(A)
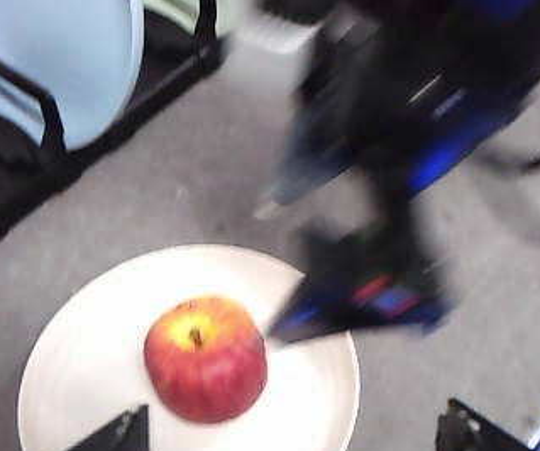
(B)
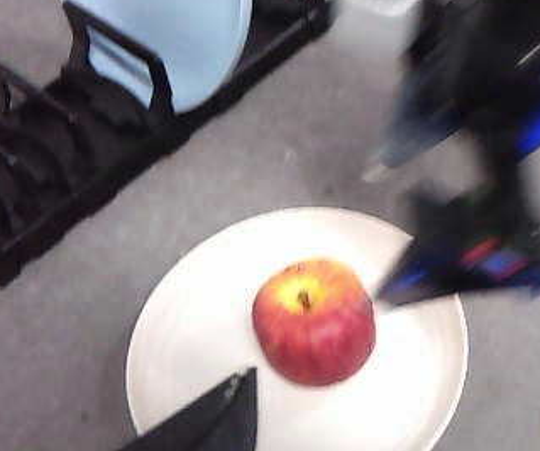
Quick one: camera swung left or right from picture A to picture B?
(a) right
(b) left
(b)
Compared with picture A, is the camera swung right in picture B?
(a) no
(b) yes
(a)
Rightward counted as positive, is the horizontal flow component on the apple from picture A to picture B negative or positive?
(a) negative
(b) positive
(b)
